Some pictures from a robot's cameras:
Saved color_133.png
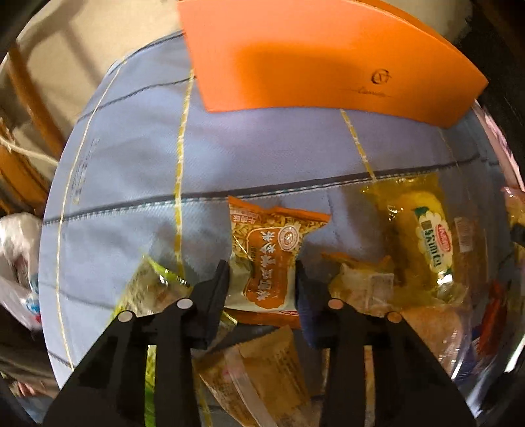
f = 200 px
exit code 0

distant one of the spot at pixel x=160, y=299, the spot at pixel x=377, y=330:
The spot at pixel x=160, y=299.
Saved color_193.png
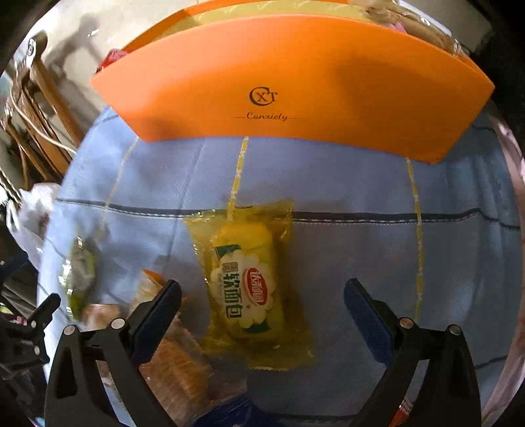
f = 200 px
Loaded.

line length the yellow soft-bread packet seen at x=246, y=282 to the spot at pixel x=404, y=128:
6.1 inches.
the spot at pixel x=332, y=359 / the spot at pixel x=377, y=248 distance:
3.2 inches.
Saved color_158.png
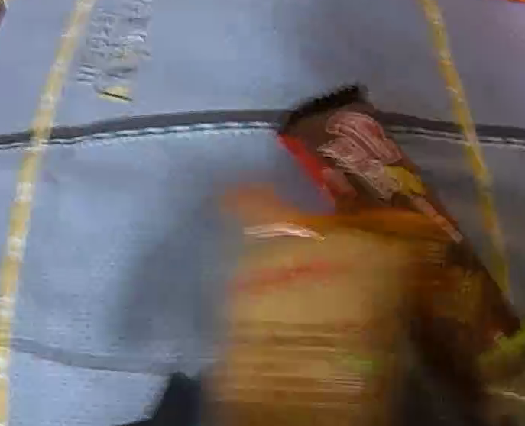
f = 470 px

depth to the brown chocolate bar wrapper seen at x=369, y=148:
5.5 inches.
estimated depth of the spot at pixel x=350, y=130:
5.7 inches.
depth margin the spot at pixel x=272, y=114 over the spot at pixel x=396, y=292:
2.4 inches.
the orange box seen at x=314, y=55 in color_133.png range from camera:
4.6 inches.
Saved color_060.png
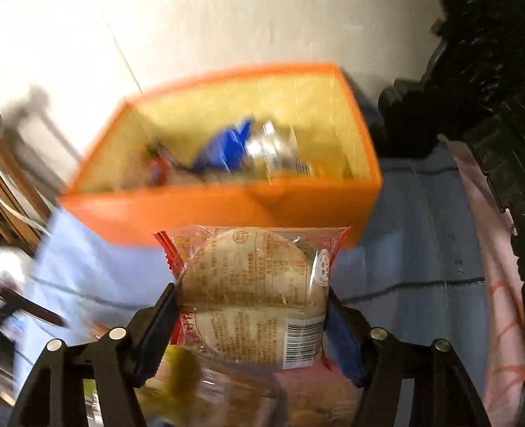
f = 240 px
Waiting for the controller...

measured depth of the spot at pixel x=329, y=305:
3.8 inches.
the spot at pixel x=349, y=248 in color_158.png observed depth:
4.1 inches.
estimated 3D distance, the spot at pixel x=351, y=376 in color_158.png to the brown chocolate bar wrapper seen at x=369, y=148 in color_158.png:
2.9 inches.
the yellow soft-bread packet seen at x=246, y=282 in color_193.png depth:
4.5 inches.
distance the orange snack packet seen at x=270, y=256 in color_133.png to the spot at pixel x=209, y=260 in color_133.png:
1.9 inches.
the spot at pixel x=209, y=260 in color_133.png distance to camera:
5.2 inches.
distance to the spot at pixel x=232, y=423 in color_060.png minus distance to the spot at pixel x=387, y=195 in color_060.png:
-3.8 inches.
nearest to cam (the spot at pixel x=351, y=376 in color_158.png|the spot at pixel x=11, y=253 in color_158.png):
The spot at pixel x=351, y=376 in color_158.png.
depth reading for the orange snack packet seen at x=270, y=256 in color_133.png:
4.2 inches.
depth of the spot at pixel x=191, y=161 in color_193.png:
6.9 inches.
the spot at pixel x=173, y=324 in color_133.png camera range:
2.5 inches.
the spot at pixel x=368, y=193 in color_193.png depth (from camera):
5.4 inches.
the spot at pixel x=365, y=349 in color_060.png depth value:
2.6 inches.
